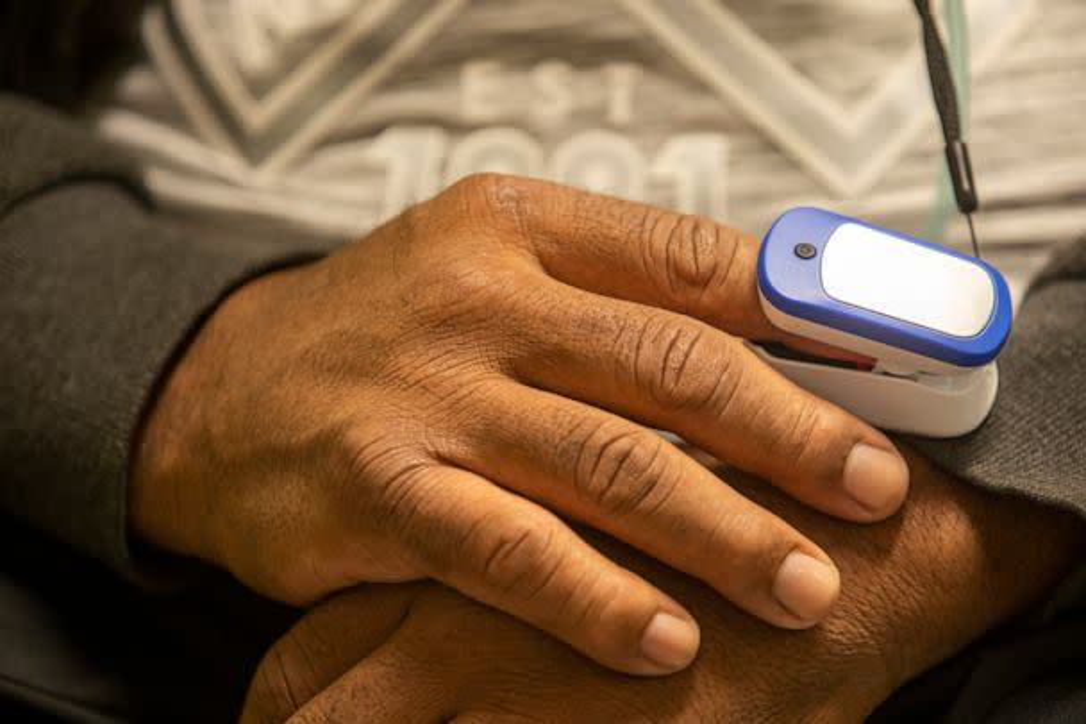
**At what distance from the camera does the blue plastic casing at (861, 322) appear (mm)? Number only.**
347

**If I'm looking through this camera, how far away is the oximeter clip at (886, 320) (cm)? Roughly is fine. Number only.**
35

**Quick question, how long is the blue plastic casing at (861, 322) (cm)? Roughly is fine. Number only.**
6

